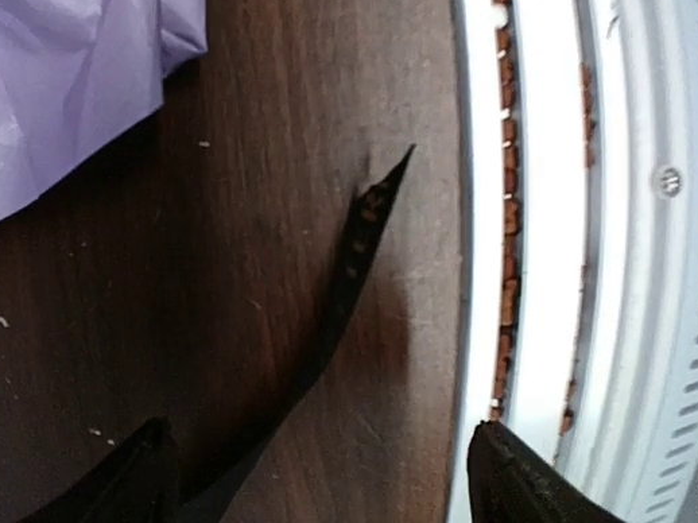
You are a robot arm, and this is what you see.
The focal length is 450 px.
For pointing straight at the black ribbon seen at (346, 281), is the needed shift up or down in the camera frame? up
How far back from the lens is the black ribbon seen at (346, 281), in centimetres? 13.0 centimetres
Q: lateral offset of the black ribbon seen at (346, 281) from the end effector's fingertips. I need it in centimetres. 0.7 centimetres right
